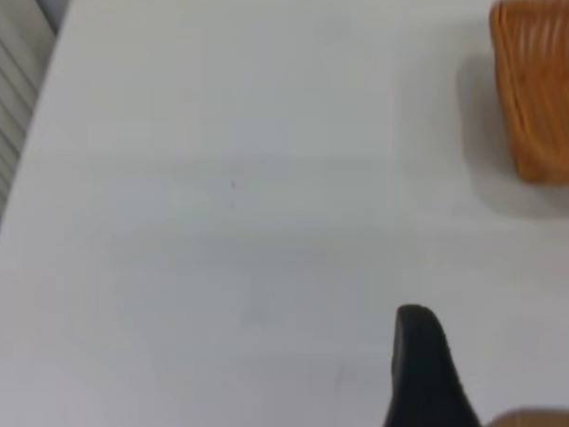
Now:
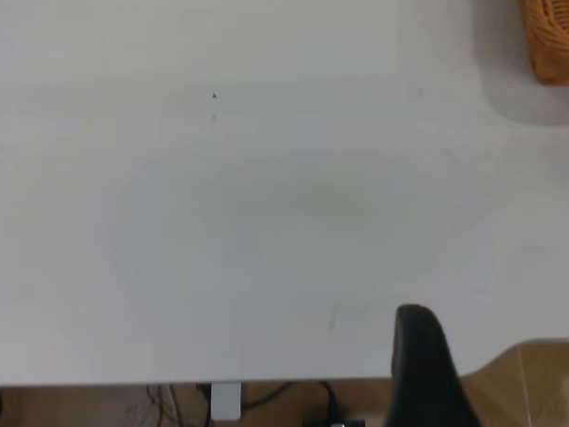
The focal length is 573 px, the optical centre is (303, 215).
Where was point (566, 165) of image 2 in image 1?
[545, 255]
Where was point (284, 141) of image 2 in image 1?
[294, 222]
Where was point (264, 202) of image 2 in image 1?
[274, 276]
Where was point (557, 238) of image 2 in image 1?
[537, 321]
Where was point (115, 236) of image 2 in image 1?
[137, 303]
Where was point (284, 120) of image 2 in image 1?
[294, 203]
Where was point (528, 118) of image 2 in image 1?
[511, 212]
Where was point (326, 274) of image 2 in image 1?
[328, 345]
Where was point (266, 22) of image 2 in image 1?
[282, 117]
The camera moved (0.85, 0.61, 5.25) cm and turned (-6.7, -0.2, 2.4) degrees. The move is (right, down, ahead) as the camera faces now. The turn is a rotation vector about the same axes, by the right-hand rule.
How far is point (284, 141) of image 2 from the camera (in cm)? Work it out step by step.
Match in image 1: (294, 222)
Lens distortion: small
Corrected for the turn = (294, 222) rotated by (6.7, 0.2, -2.4) degrees = (295, 155)
Shift in y = 155 - 141 = 14 px
Pixels from centre = 155 - 215 = -60 px
Depth = (focal length * move down - pixels from centre * move ahead) / shift = (573 * 0.61 - (-60) * 5.25) / 14 = (349.53 - (-315)) / 14 = 664.53 / 14 = 47.5 cm
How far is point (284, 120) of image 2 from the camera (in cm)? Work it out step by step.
Match in image 1: (294, 203)
Lens distortion: small
Corrected for the turn = (294, 203) rotated by (6.7, 0.2, -2.4) degrees = (294, 136)
Shift in y = 136 - 120 = 16 px
Pixels from centre = 136 - 215 = -79 px
Depth = (focal length * move down - pixels from centre * move ahead) / shift = (573 * 0.61 - (-79) * 5.25) / 16 = (349.53 - (-414.75)) / 16 = 764.28 / 16 = 47.8 cm
